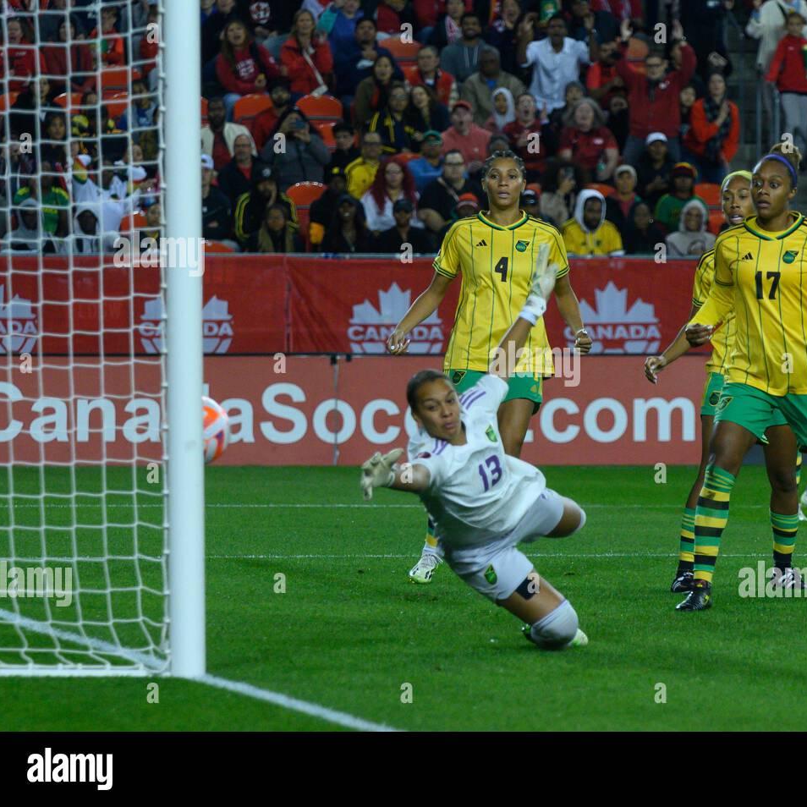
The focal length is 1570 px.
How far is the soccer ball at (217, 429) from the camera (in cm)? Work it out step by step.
Endpoints: (208, 396), (210, 463)
Real size ≈ 29.2 cm
Size in the image = √((210 - 208)² + (463 - 396)²) = 67 px
Depth = focal length × real size / size in the image = 1570 × 29.2 / 67 = 684.2 cm
